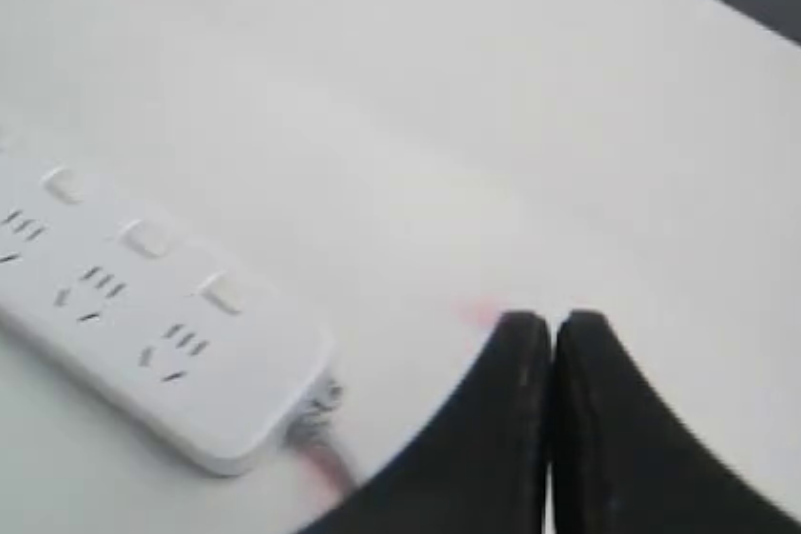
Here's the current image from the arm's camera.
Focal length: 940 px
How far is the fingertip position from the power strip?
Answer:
About 12.4 inches
